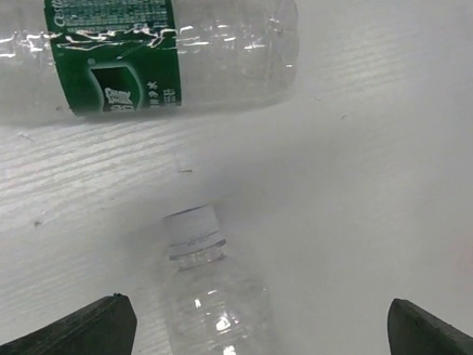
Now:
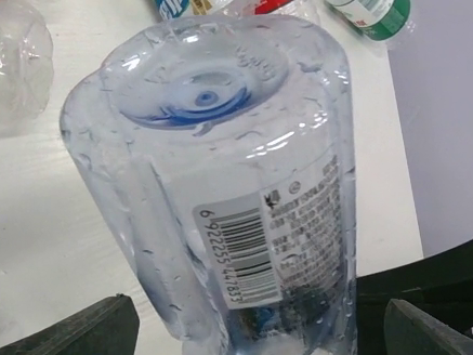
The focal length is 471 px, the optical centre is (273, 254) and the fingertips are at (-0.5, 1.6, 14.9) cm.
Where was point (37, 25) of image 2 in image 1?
out of view
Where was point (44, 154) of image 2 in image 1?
[298, 116]
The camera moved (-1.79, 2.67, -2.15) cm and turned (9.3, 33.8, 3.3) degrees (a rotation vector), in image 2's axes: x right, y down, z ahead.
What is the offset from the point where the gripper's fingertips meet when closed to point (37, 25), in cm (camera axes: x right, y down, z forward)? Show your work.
Match in image 1: out of view, so can't triangulate
Depth ≈ 23.7 cm
Right of the camera ≈ -12.1 cm
Down from the camera ≈ -11.7 cm
Offset = (right, down, depth) - fingertips = (-12.1, -11.7, 23.7) - (-0.5, 1.6, 14.9) = (-11.6, -13.3, 8.8) cm
Would the fingertips close on that exact spot? no
